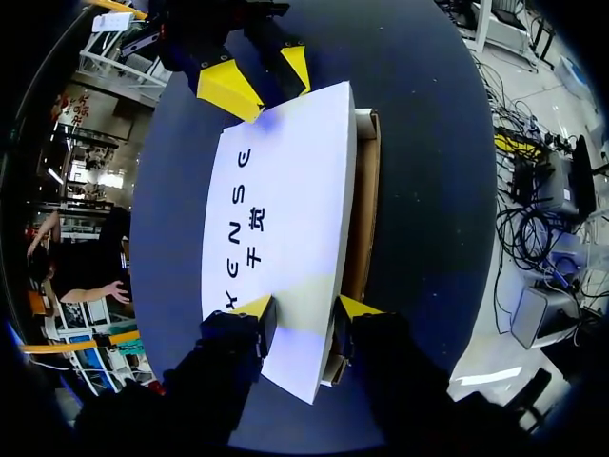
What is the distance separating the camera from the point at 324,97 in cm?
9.7

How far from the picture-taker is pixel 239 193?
0.428ft

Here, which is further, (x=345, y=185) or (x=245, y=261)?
(x=245, y=261)

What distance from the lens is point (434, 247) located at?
125 millimetres

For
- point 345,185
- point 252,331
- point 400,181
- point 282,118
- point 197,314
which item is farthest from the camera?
point 197,314

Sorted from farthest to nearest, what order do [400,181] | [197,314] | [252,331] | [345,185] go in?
[197,314], [400,181], [345,185], [252,331]

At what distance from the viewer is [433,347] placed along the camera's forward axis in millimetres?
116

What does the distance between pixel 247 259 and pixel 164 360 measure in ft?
1.596

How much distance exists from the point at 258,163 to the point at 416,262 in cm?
13.0

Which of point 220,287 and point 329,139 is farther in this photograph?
point 220,287

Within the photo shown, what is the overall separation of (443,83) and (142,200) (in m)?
0.551

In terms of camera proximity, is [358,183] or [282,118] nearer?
[282,118]

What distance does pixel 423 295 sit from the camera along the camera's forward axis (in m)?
0.125

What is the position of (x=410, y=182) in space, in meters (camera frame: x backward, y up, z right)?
(-0.134, 0.031, 0.078)

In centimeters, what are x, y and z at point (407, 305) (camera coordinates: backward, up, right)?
(-13.0, -6.2, 7.7)

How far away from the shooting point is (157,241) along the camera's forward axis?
291 mm

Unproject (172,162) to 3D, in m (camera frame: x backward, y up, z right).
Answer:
(-0.278, 0.105, -0.228)

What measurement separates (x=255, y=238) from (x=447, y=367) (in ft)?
0.628

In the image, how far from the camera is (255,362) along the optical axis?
6.7cm

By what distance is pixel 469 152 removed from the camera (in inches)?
4.40

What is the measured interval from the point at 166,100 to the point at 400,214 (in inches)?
22.55

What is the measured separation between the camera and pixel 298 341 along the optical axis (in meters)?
0.100

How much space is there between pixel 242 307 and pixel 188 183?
0.229m
